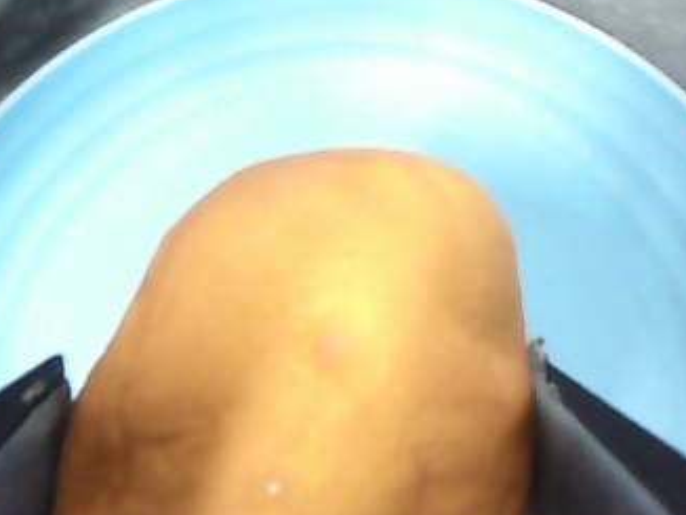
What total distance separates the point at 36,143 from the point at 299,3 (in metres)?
0.070

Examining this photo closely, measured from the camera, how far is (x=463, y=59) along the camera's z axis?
22.4 cm

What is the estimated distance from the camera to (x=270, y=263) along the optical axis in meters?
0.109

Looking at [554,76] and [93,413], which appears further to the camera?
[554,76]

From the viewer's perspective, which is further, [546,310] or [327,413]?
[546,310]

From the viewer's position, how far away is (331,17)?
0.729ft

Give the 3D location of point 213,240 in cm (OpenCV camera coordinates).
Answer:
(-1.6, -0.2, 11.5)

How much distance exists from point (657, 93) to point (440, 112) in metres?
0.048

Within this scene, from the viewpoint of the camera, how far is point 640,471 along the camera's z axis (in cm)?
10.1

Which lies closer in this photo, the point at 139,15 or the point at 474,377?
the point at 474,377

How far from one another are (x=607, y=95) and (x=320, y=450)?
0.145m

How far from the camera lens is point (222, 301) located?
107 mm

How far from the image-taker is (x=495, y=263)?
0.124 metres

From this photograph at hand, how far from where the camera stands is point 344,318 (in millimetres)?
103

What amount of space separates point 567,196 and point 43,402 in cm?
14.2

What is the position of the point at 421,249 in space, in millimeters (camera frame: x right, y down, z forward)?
(9, -1, 113)

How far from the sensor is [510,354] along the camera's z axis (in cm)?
12.0

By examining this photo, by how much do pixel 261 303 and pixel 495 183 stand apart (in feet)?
0.420

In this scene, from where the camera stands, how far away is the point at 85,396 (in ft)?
0.384

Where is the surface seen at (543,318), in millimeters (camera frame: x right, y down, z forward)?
(45, 14, 217)
